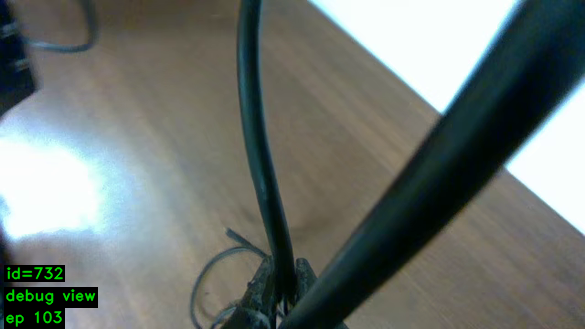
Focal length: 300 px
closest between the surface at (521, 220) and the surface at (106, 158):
The surface at (521, 220)
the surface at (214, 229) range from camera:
0.48 metres
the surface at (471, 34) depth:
0.39 metres
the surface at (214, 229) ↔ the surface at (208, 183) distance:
0.08 metres
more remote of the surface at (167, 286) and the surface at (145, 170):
The surface at (145, 170)
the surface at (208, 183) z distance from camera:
0.51 metres
